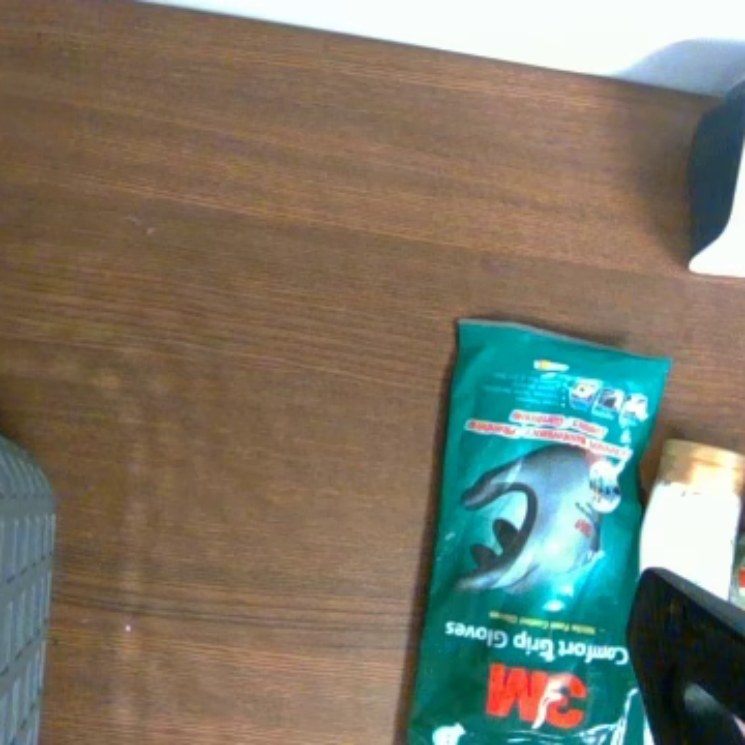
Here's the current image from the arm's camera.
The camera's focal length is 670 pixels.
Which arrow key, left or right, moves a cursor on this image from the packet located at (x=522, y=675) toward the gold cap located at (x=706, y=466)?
Right
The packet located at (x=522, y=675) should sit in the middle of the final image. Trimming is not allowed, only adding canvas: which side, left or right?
Right
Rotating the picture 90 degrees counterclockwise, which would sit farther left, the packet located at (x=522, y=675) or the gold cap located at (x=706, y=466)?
The gold cap
